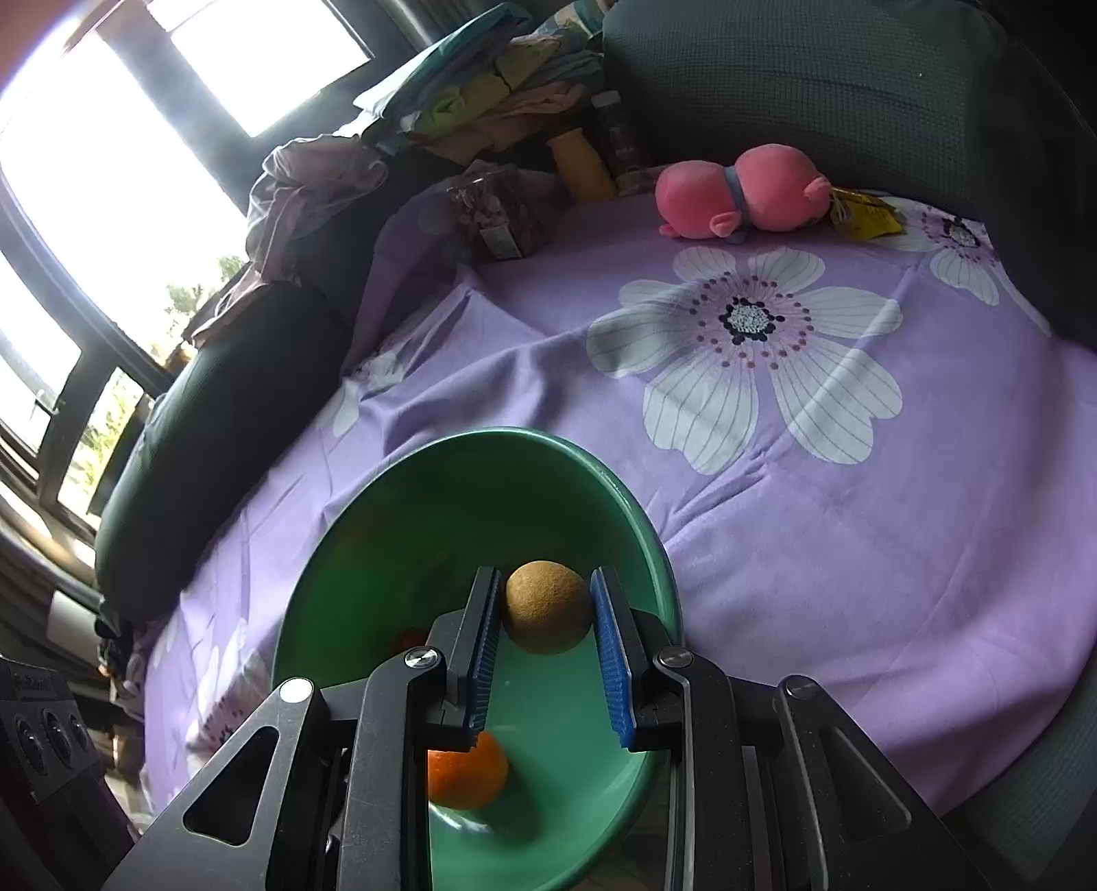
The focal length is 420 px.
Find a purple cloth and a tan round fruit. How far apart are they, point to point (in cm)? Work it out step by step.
Purple cloth: at (851, 441), depth ≈ 18.4 cm
Tan round fruit: at (546, 604), depth ≈ 10.5 cm
Difference across the image ≈ 17.0 cm
Depth difference = 18.4 - 10.5 = 7.9 cm
Straight-line distance = sqrt(difference across the image^2 + depth difference^2) = sqrt(17.0^2 + 7.9^2) = 18.7 cm
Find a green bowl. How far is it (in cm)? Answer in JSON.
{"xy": [504, 499], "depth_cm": 20.6}
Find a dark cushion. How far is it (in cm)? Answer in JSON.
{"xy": [253, 388], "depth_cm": 49.9}
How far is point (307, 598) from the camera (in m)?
0.20
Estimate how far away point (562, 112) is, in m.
0.43
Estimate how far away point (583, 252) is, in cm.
42.4
